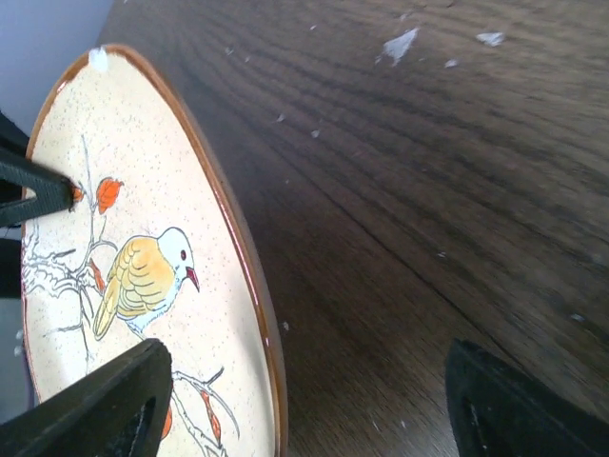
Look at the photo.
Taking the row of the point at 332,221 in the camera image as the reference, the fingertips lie below it.
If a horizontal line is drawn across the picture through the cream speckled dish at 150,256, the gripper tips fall below it.
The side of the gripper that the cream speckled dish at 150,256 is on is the left.
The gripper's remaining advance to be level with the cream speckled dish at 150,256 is 2.1 in.
